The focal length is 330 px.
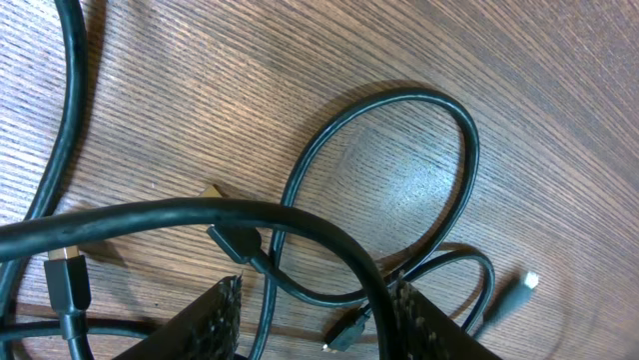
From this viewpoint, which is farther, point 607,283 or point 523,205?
point 607,283

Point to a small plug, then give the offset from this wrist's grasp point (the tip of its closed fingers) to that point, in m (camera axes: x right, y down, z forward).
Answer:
(348, 328), offset (0.017, 0.051, 0.090)

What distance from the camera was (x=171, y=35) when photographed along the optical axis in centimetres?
10.5

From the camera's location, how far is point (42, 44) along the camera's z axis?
0.317ft

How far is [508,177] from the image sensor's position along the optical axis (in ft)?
0.573

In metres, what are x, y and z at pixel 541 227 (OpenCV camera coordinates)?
(0.139, 0.029, 0.202)

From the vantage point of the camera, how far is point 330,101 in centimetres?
12.9

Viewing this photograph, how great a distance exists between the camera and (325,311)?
0.591 feet

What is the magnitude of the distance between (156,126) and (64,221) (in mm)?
62

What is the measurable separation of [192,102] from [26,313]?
112 mm

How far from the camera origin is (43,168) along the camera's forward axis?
0.111 m

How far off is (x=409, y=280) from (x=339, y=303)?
43 mm

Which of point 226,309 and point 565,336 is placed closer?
point 226,309

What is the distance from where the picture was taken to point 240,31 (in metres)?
0.110

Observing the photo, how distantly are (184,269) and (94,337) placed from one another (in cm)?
5.3

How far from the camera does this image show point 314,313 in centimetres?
17.8

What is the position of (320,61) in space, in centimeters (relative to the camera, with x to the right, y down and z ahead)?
(0.0, -4.5, 12.1)

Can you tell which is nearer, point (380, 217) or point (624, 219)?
point (380, 217)
